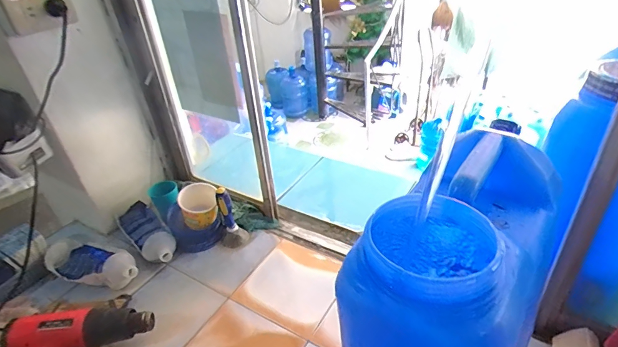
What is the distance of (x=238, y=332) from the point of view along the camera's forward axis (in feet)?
2.422

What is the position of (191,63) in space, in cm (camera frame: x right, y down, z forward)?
(-28.0, -26.3, 90.6)

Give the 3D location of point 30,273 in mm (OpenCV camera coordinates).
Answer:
(-632, 226, 864)

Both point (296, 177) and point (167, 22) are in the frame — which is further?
point (296, 177)

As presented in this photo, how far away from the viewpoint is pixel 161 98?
972mm

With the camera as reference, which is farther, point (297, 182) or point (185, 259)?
point (297, 182)

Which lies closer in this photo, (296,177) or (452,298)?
(452,298)

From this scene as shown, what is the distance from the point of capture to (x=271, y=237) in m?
0.956

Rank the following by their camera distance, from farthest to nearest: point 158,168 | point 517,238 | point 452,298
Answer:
point 158,168
point 517,238
point 452,298

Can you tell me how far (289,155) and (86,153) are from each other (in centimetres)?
55.2

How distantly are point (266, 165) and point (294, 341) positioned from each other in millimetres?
391

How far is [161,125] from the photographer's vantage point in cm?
102.3

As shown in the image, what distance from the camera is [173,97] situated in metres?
0.954

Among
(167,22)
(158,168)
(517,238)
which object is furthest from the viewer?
(158,168)

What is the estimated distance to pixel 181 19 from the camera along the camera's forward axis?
2.694 ft

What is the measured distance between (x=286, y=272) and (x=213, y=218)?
222mm

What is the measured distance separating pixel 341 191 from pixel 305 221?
295 mm

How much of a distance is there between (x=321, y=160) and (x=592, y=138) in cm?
71.5

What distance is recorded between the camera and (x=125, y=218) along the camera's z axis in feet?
3.300

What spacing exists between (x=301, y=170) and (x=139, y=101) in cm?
47.3

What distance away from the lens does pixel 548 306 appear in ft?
2.170

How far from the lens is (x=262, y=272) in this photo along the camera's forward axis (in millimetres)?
859

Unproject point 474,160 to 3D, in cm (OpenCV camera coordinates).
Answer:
(18.2, -1.4, 41.7)
